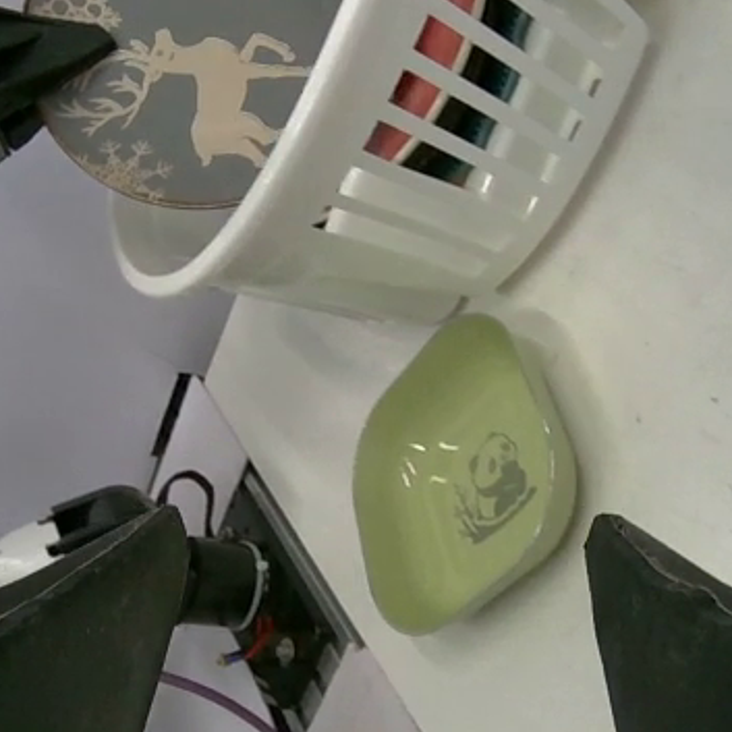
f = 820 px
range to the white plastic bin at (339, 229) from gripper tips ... 244 mm
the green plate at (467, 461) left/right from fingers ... right 31 mm
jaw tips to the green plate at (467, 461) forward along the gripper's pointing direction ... 185 mm
